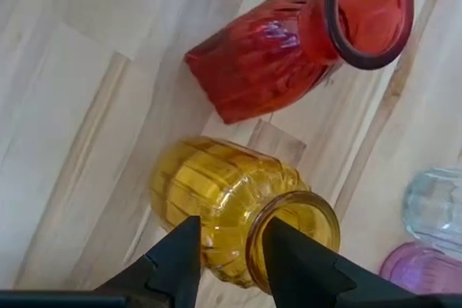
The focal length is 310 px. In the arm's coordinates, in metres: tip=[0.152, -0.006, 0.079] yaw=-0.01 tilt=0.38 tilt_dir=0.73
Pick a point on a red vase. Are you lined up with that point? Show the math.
Red vase: at (264, 61)
Spot straight below the gripper: (236, 230)
Error right in the image ≈ 0.023 m
Error up in the image ≈ 0.066 m
Image right, in the arm's axes = (cos(yaw), sin(yaw)) = (cos(-0.01), sin(-0.01)) = (1.000, -0.010)
Image up, in the arm's axes = (-sin(yaw), cos(yaw)) = (0.010, 1.000)
Move = error right × image right + error up × image up = 0.023 × (1.000, -0.010) + 0.066 × (0.010, 1.000) = (0.024, 0.066) m
Target = tip + move = (0.152, -0.006) + (0.024, 0.066) = (0.176, 0.060) m
Length of the move = √(0.024² + 0.066²) = 0.070 m
Lined up (within 0.02 m)? 0.070 ≥ 0.02, so no
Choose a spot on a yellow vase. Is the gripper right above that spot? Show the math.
Yellow vase: at (223, 183)
Spot straight below the gripper: (236, 230)
Error right in the image ≈ 0.000 m
Error up in the image ≈ 0.016 m
Image right, in the arm's axes = (cos(yaw), sin(yaw)) = (cos(-0.01), sin(-0.01)) = (1.000, -0.010)
Image up, in the arm's axes = (-sin(yaw), cos(yaw)) = (0.010, 1.000)
Move = error right × image right + error up × image up = 0.000 × (1.000, -0.010) + 0.016 × (0.010, 1.000) = (0.000, 0.016) m
Target = tip + move = (0.152, -0.006) + (0.000, 0.016) = (0.152, 0.010) m
Length of the move = √(0.000² + 0.016²) = 0.016 m
Lined up (within 0.02 m)? 0.016 < 0.02, so yes
